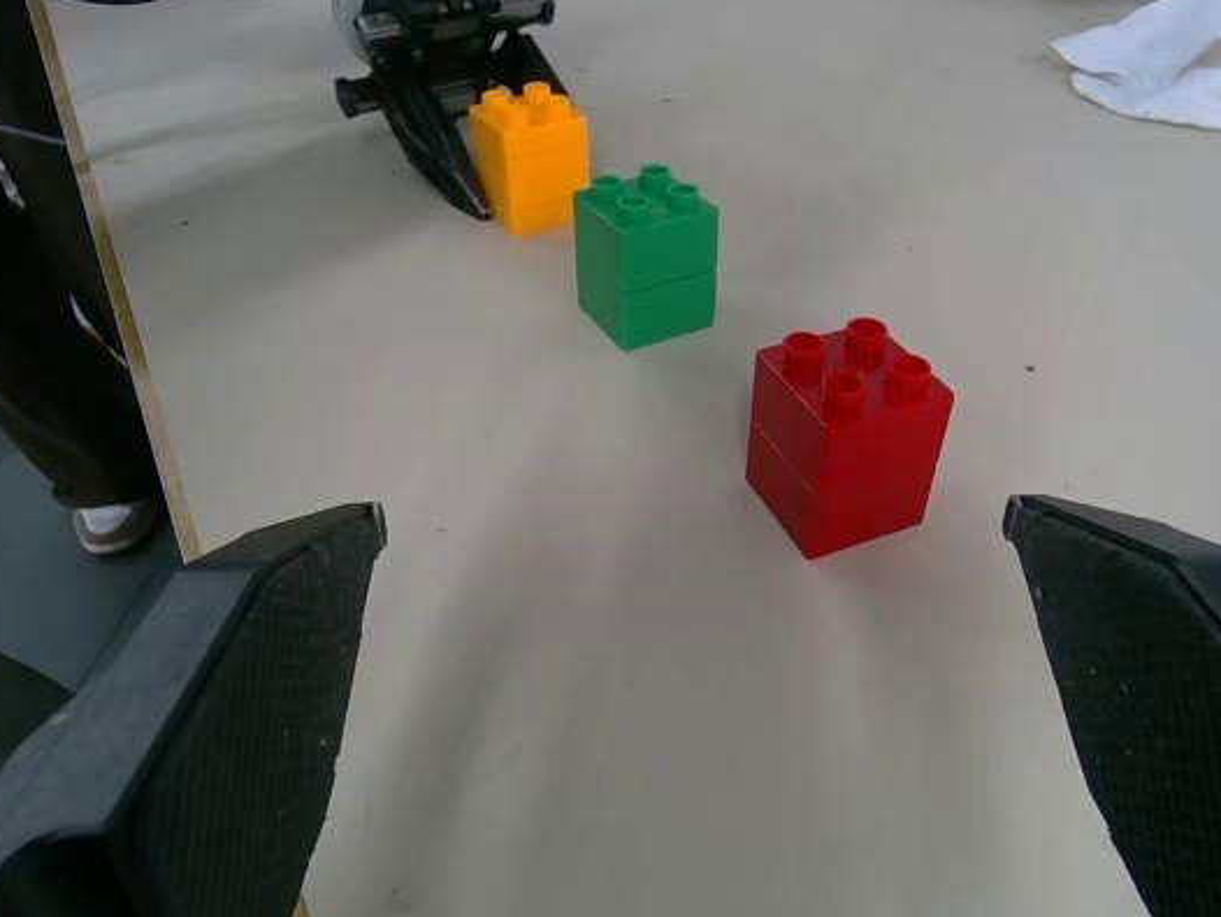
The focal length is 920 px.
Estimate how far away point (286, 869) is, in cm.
7.4
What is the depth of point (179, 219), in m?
0.33
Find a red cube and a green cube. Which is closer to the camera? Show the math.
Red cube: pixel (848, 409), depth: about 17.9 cm
Green cube: pixel (641, 230), depth: about 24.4 cm
Comparison: 17.9 < 24.4
Closer to the camera: red cube
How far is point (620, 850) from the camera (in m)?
0.15
